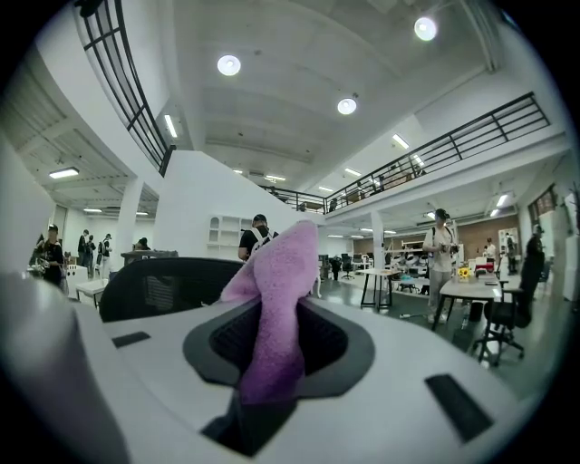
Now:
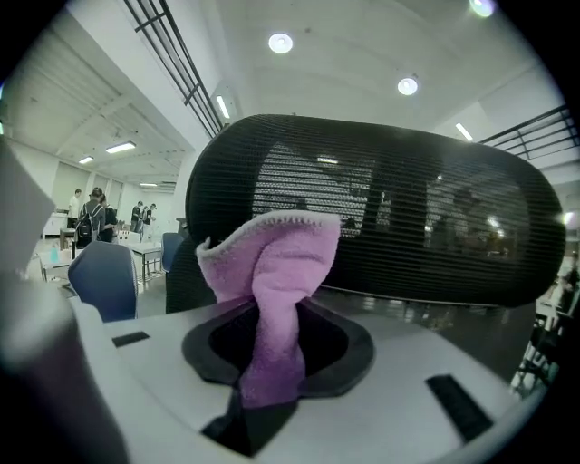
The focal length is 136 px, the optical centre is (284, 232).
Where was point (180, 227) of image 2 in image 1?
[126, 264]
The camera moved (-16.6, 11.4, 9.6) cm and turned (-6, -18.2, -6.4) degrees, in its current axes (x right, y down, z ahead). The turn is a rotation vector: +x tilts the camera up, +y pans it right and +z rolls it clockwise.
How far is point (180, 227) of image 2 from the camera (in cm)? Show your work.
In image 1: (126, 264)
Lens distortion: too large to triangulate
Depth by eye ≈ 158.1 cm
